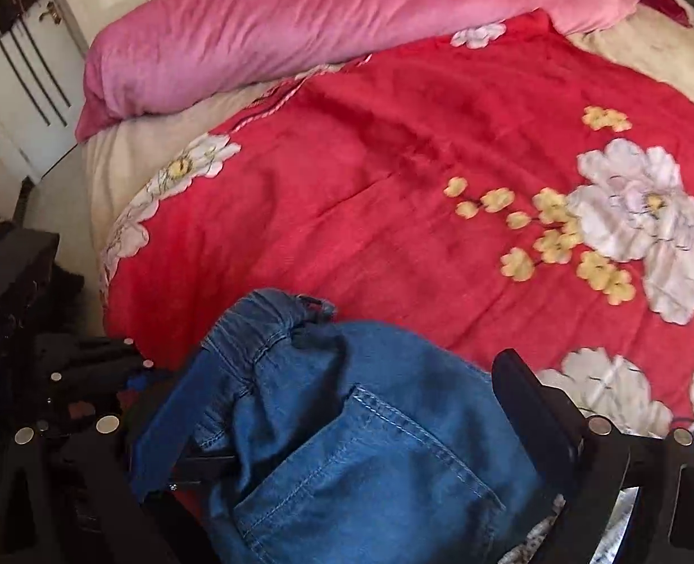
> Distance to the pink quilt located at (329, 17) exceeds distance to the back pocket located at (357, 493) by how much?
20.5 centimetres
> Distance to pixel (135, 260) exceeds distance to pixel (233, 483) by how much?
10.2 centimetres
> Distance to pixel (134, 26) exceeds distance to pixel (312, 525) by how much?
16.8 centimetres
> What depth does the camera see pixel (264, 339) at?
14.9 centimetres
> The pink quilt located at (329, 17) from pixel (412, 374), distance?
42.5 centimetres
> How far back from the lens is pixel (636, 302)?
16.0 centimetres
